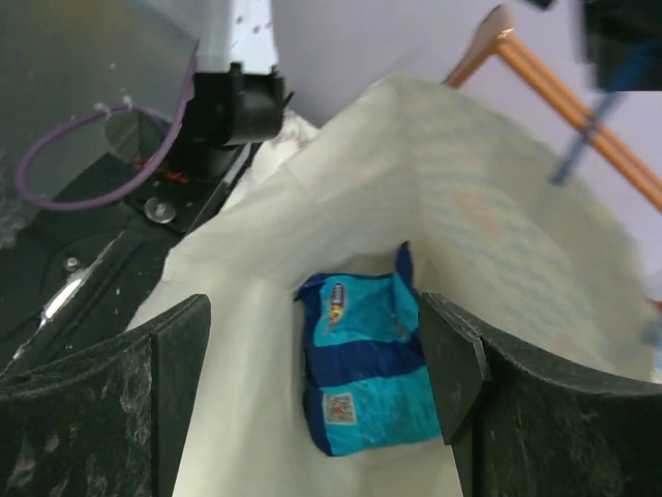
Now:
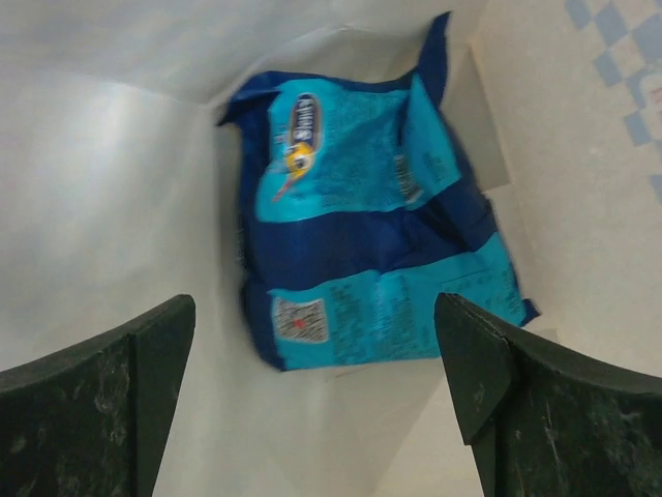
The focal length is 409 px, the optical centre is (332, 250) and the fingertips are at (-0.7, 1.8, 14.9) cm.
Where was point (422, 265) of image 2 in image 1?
[409, 372]
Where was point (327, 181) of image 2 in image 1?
[350, 325]
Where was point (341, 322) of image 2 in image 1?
[363, 409]
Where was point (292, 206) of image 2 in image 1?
[331, 337]
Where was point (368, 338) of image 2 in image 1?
[381, 421]
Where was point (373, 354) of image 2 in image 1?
[386, 435]
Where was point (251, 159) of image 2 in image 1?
[311, 317]
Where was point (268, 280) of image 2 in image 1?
[319, 381]
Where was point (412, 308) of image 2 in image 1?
[406, 401]
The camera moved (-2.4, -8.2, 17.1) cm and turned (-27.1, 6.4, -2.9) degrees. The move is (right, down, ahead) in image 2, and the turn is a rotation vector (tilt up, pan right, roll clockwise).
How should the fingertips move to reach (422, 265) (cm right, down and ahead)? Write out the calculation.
Match in image 1: (409, 372)
Lens distortion: small
With the camera's turn undone = (409, 372) rotated by (27.1, -6.4, 2.9) degrees = (359, 176)
Shift in y = 176 − 265 = -89 px
Pixels from centre = 176 − 250 = -74 px
Depth = (focal length × move down − pixels from centre × move ahead) ÷ shift = (409 × (-8.2) − (-74) × 17.1) ÷ (-89) = (-3353.8 − (-1265.4)) ÷ (-89) = -2088.4 ÷ (-89) = 23.5 cm
Right of the camera = (x − centre x) × depth ÷ focal length = (422 − 332) × 23.5 ÷ 409 = 5.2 cm
Down from the camera = (y − centre y) × depth ÷ focal length = (265 − 250) × 23.5 ÷ 409 = 0.9 cm
From the fingertips = (right, down, depth) − fingertips = (5.2, 0.9, 23.5) − (-0.7, 1.8, 14.9) = (5.9, -0.9, 8.6) cm
Between the fingers? no
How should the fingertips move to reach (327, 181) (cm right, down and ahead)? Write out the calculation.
Match in image 1: (350, 325)
Lens distortion: small
With the camera's turn undone = (350, 325) rotated by (27.1, -6.4, 2.9) degrees = (304, 127)
Shift in y = 127 − 181 = -54 px
Pixels from centre = 127 − 250 = -123 px
Depth = (focal length × move down − pixels from centre × move ahead) ÷ shift = (409 × (-8.2) − (-123) × 17.1) ÷ (-54) = (-3353.8 − (-2103.3)) ÷ (-54) = -1250.5 ÷ (-54) = 23.2 cm
Right of the camera = (x − centre x) × depth ÷ focal length = (327 − 332) × 23.2 ÷ 409 = -0.3 cm
Down from the camera = (y − centre y) × depth ÷ focal length = (181 − 250) × 23.2 ÷ 409 = -3.9 cm
From the fingertips = (right, down, depth) − fingertips = (-0.3, -3.9, 23.2) − (-0.7, 1.8, 14.9) = (0.4, -5.7, 8.3) cm
Between the fingers? no
